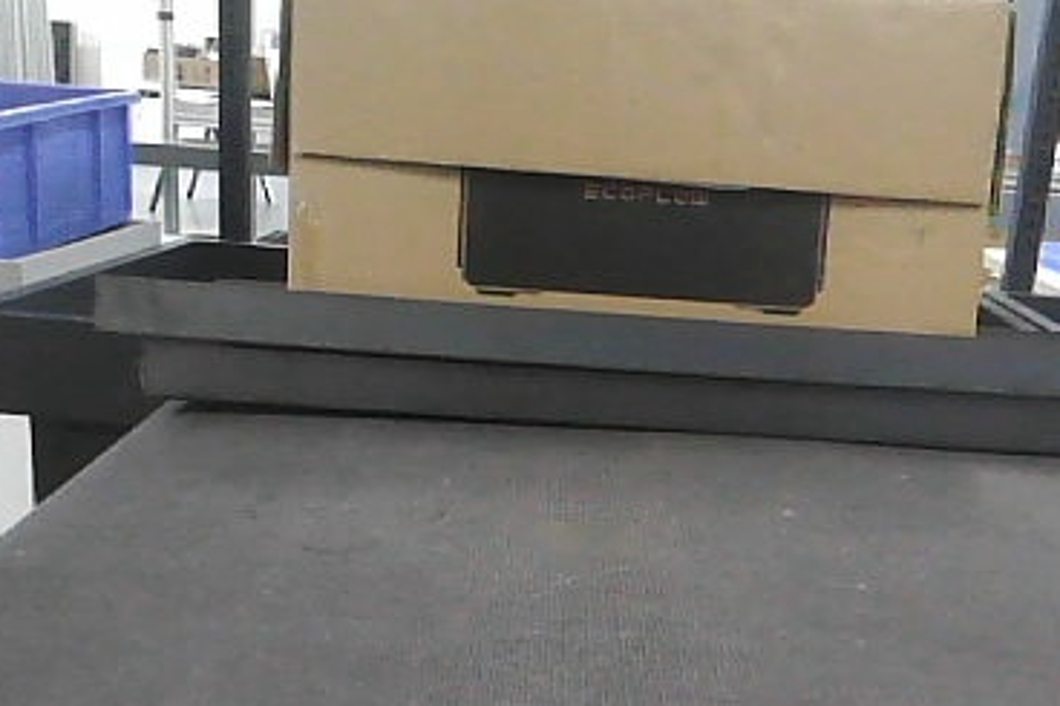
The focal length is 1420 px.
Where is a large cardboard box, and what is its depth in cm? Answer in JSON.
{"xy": [577, 139], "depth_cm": 89.6}
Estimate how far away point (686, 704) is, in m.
0.536
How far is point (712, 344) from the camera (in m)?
0.903
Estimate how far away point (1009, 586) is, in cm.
68.9
